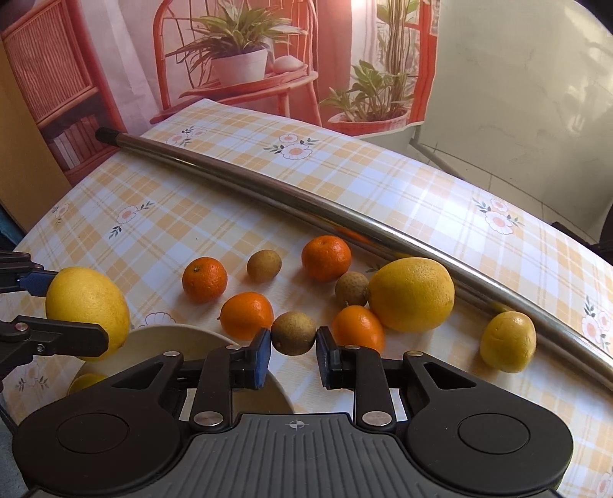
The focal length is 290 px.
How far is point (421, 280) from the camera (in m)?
0.174
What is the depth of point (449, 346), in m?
0.196
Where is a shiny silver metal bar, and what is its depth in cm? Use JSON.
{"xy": [384, 241], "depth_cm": 22.8}
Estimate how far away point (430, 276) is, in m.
0.174
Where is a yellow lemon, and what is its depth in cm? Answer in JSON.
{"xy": [79, 294], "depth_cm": 12.8}
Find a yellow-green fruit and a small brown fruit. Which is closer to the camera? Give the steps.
Yellow-green fruit: at (412, 293), depth ≈ 17.5 cm
Small brown fruit: at (264, 263), depth ≈ 23.1 cm
Comparison: 17.5 < 23.1
Closer to the camera: yellow-green fruit
